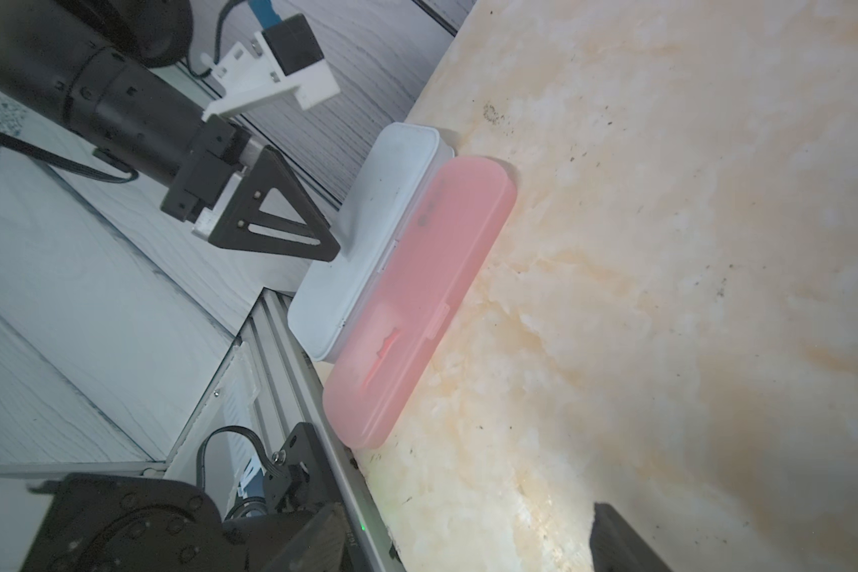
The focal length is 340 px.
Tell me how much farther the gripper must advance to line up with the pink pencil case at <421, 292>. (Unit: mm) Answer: 154 mm
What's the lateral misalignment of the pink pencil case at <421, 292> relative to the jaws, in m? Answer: left: 0.035 m
